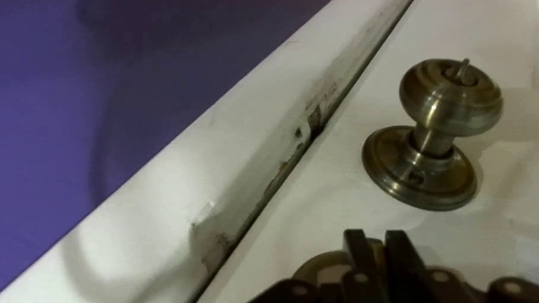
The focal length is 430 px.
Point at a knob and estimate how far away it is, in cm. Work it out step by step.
Location: (419, 167)
Edge pixels: (407, 203), (455, 60)
Span in pixels = sqrt((455 - 407)^2 + (203 - 60)^2) = 151 px
Actual span: about 7.6 cm
Depth = focal length * actual span / span in pixels = 430 * 7.6 / 151 = 21.6 cm
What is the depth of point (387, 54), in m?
0.348
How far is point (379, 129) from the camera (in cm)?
26.9
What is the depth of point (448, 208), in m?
0.234
